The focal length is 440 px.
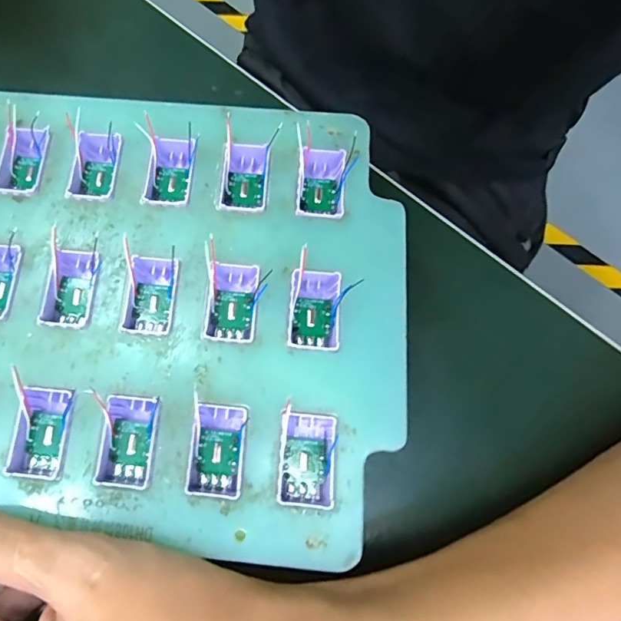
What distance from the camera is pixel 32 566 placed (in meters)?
0.118

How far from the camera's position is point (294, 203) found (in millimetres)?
184

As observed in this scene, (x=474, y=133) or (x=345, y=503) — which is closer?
(x=345, y=503)

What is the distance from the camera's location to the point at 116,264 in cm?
16.5

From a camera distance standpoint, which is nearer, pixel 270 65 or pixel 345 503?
pixel 345 503

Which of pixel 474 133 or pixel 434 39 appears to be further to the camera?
pixel 474 133

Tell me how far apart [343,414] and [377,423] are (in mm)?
12

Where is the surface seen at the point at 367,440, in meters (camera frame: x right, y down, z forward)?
(0.019, 0.046, 0.162)

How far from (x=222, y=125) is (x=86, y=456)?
147mm

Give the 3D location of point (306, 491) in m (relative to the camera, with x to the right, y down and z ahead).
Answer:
(-0.003, 0.066, 0.160)

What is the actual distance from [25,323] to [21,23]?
208 mm

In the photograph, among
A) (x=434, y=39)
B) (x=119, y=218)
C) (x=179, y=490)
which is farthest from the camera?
(x=434, y=39)

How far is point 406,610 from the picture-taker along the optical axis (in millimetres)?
133

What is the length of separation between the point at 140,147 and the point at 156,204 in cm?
2.9

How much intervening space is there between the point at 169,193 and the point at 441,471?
16.4cm

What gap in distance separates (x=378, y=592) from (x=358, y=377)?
0.069 metres

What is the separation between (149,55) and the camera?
9.12 inches

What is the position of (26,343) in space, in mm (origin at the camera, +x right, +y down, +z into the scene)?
(-109, 13, 151)

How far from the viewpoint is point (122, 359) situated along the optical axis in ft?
0.511

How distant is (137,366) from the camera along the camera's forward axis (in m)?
0.156

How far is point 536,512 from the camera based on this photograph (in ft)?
0.548

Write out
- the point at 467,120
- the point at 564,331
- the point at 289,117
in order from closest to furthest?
the point at 289,117 < the point at 564,331 < the point at 467,120

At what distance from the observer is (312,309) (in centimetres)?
18.0
